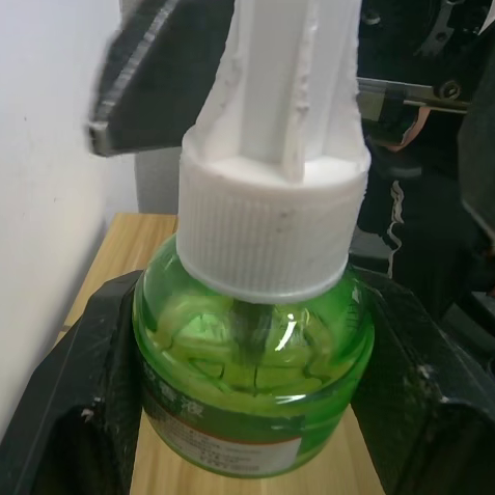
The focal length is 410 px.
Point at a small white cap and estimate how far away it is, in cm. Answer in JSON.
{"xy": [275, 165], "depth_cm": 5.3}
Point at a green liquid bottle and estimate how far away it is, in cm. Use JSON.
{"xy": [250, 383], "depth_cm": 6.0}
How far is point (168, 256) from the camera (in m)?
0.069
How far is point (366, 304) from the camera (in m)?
0.071
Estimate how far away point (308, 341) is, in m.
0.061
